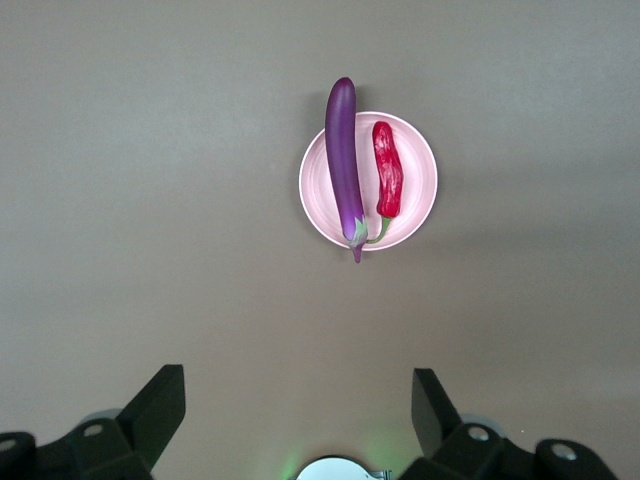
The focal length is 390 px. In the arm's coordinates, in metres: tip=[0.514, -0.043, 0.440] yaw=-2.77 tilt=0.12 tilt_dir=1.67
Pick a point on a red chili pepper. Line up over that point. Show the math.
Red chili pepper: at (387, 159)
Spot straight below the gripper: (324, 228)
Gap right in the image ≈ 0.090 m
Gap up in the image ≈ 0.100 m
Image right, in the arm's axes = (cos(yaw), sin(yaw)) = (cos(-2.77), sin(-2.77)) = (-0.932, -0.363)
Image up, in the arm's axes = (-sin(yaw), cos(yaw)) = (0.363, -0.932)
Move = gap right * image right + gap up * image up = 0.090 * (-0.932, -0.363) + 0.100 * (0.363, -0.932) = (-0.048, -0.126) m
Goal = tip + move = (0.514, -0.043) + (-0.048, -0.126) = (0.466, -0.169) m
Distance to move = sqrt((-0.048)^2 + (-0.126)^2) = 0.135 m
Lined up before the move (within 0.02 m)? 0.135 >= 0.02, so no
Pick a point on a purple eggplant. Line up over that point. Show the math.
Purple eggplant: at (341, 105)
Spot straight below the gripper: (324, 228)
Gap right in the image ≈ 0.026 m
Gap up in the image ≈ 0.168 m
Image right, in the arm's axes = (cos(yaw), sin(yaw)) = (cos(-2.77), sin(-2.77)) = (-0.932, -0.363)
Image up, in the arm's axes = (-sin(yaw), cos(yaw)) = (0.363, -0.932)
Move = gap right * image right + gap up * image up = 0.026 * (-0.932, -0.363) + 0.168 * (0.363, -0.932) = (0.037, -0.166) m
Goal = tip + move = (0.514, -0.043) + (0.037, -0.166) = (0.551, -0.209) m
Distance to move = sqrt(0.037^2 + (-0.166)^2) = 0.170 m
Lined up before the move (within 0.02 m)? 0.170 >= 0.02, so no
